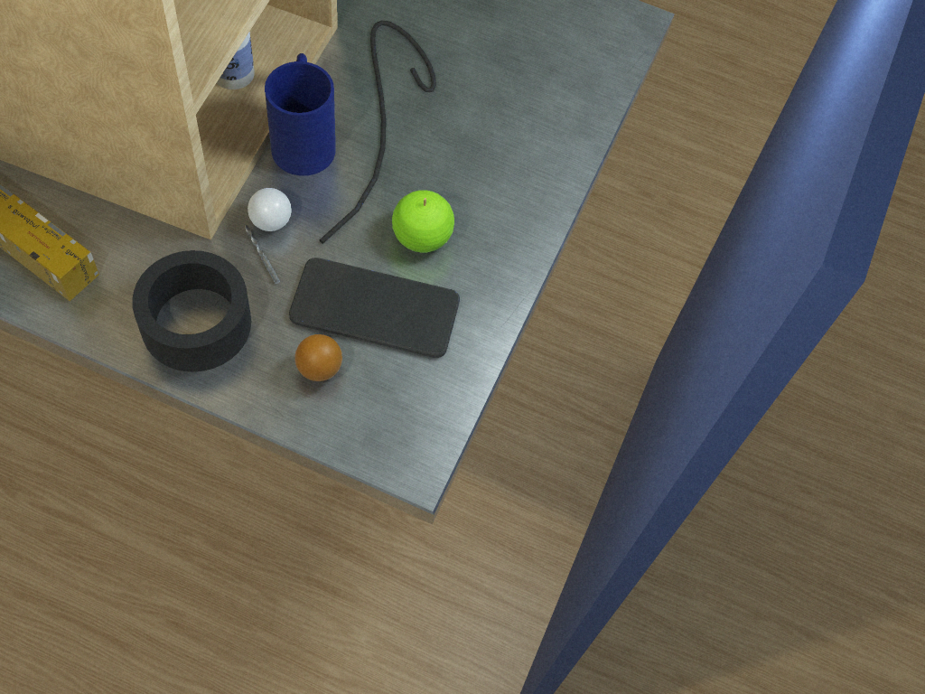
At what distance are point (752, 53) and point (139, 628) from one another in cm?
161.5

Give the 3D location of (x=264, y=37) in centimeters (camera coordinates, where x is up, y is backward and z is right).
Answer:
(33.8, -126.4, -21.7)

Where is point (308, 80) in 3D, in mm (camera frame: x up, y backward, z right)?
(268, -1165, -155)

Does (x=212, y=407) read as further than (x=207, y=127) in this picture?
No

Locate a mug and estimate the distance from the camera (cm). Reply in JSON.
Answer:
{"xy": [305, 132], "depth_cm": 113.8}

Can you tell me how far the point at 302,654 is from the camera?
173.3cm

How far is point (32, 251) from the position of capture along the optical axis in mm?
1084

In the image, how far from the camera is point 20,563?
176.2 centimetres

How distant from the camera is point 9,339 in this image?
1.934 m

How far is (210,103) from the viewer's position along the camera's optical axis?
1.216 m

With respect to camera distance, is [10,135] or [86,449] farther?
[86,449]

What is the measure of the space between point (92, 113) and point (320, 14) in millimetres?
329

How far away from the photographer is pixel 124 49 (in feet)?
3.071

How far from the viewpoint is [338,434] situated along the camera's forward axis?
106.9 centimetres

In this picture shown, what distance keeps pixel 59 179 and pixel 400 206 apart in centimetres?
35.0

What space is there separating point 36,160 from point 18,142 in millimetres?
26

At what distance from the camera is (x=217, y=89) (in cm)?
122.6

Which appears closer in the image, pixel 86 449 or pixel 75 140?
pixel 75 140
